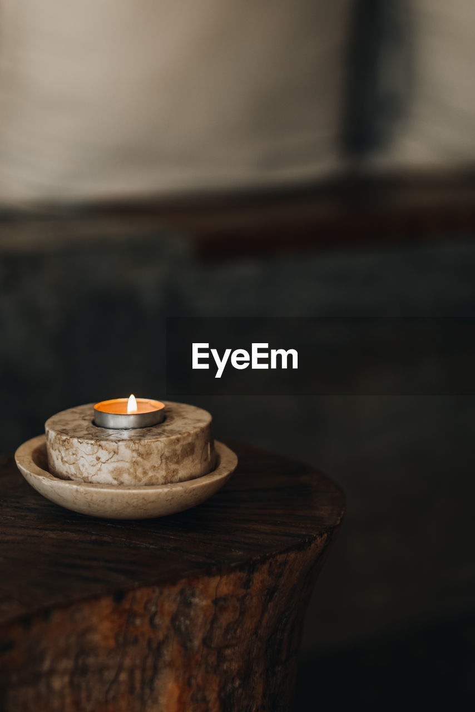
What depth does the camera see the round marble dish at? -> 0.488 m
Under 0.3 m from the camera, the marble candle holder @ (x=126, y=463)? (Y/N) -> N
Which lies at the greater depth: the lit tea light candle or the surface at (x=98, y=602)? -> The lit tea light candle
